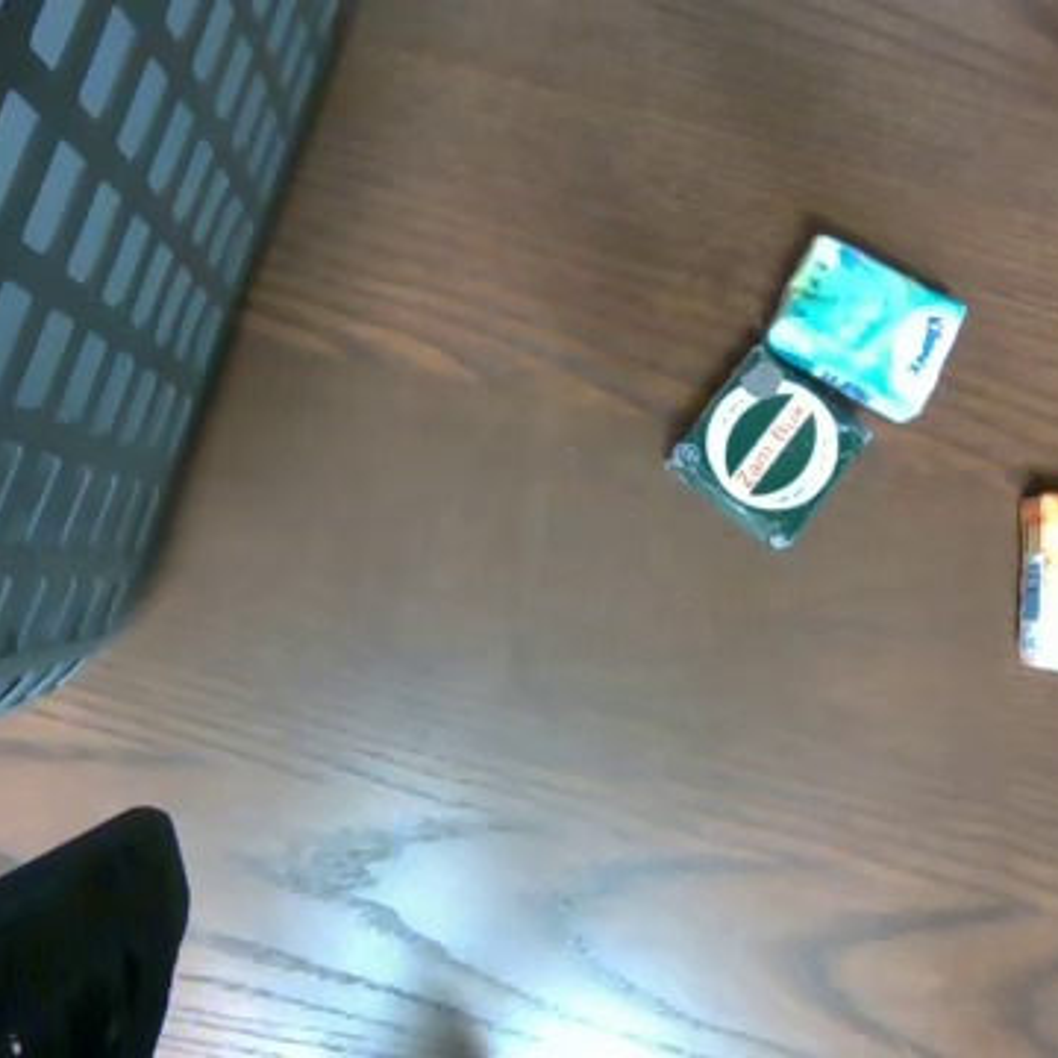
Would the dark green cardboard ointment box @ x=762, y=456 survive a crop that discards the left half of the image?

yes

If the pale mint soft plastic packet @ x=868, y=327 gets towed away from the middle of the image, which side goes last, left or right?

left

